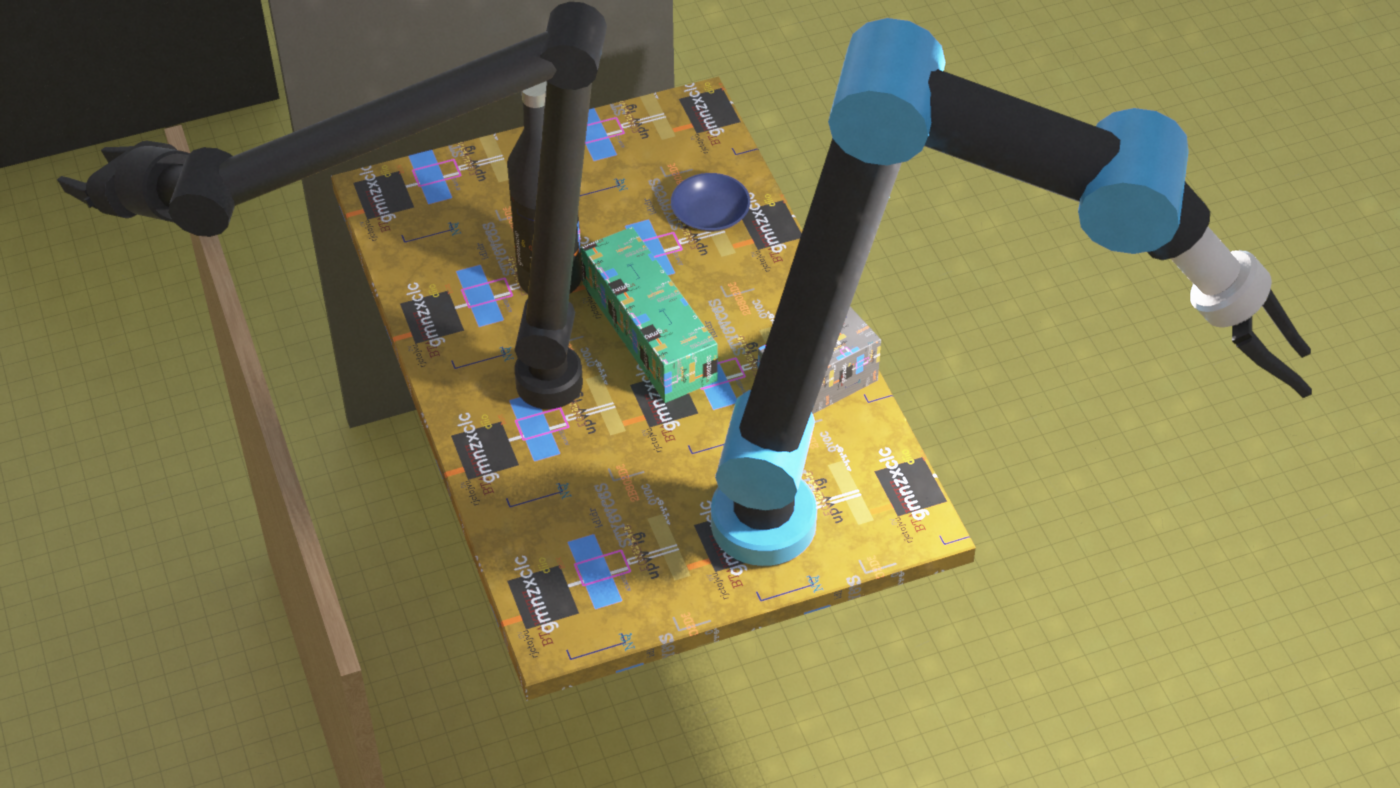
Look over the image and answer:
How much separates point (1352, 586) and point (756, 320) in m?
1.127

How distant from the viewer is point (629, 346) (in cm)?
275.7

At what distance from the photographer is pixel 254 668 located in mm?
3351

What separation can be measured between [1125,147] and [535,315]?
0.774 m

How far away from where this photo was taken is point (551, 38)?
2.303 m

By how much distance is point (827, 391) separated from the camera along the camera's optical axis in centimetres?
268.9

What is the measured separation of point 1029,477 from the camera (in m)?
3.557

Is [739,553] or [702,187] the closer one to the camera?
[739,553]

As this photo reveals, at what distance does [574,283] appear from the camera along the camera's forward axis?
9.242 ft

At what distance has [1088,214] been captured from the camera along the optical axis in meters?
2.084

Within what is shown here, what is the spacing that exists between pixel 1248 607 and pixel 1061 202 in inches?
32.18

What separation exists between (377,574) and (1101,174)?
5.451 ft

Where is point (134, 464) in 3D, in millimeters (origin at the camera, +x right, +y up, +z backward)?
(-838, -104, -3583)

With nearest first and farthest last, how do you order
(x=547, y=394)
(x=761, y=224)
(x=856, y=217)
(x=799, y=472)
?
(x=856, y=217) → (x=799, y=472) → (x=547, y=394) → (x=761, y=224)

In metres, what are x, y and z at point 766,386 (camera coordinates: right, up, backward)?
(0.066, 0.007, -2.386)

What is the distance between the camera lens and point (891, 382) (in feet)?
12.058

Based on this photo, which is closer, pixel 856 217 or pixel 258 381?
pixel 856 217
